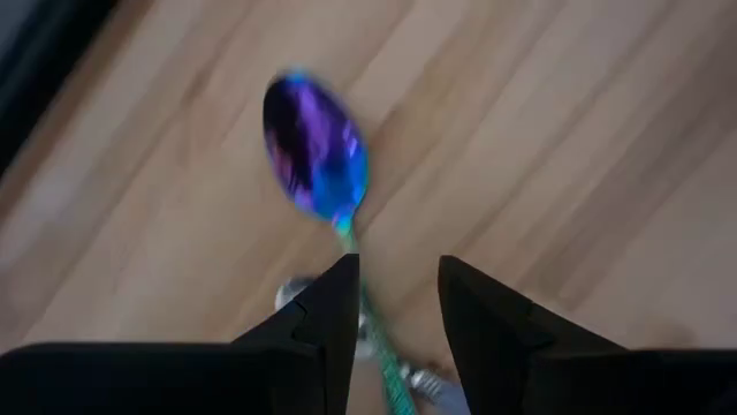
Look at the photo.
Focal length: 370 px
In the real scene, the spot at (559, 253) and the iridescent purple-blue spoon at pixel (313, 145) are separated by 109 mm, point to point.
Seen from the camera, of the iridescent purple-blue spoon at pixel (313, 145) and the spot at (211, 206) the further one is the spot at (211, 206).
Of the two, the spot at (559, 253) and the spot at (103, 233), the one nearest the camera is the spot at (559, 253).
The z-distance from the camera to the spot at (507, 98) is 157 mm.
